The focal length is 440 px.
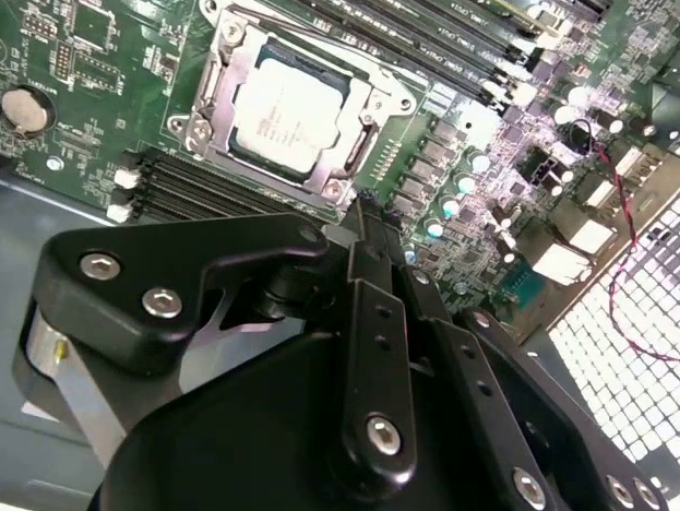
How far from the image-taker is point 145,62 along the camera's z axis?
19.2 cm

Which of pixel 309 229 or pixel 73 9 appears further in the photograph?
pixel 73 9

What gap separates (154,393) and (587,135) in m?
0.203

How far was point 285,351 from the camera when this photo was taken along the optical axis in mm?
81

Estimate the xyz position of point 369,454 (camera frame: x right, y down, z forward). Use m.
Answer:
(0.004, 0.027, 0.059)

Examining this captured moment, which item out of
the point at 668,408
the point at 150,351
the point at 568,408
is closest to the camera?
the point at 150,351

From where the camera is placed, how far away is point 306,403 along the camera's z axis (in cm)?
7.1

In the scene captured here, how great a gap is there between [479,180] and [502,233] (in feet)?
0.111

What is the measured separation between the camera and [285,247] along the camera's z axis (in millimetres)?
102

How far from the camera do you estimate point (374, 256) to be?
0.119 meters

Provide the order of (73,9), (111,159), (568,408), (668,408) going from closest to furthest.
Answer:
(568,408)
(668,408)
(73,9)
(111,159)

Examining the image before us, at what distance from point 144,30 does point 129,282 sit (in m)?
0.161

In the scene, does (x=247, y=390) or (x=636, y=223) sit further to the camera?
(x=636, y=223)

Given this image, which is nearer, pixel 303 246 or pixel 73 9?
pixel 303 246

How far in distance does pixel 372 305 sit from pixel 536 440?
0.046 meters

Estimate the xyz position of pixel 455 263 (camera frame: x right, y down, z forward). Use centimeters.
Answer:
(6.6, 0.5, 24.6)

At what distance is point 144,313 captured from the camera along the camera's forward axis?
0.223 feet

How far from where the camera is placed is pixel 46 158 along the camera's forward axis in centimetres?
21.7

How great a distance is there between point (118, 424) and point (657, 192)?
22.3cm

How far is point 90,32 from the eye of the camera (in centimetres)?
18.6

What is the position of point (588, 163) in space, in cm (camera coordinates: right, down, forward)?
(12.3, -4.6, 21.3)

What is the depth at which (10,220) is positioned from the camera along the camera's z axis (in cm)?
21.2

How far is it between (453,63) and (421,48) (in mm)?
16
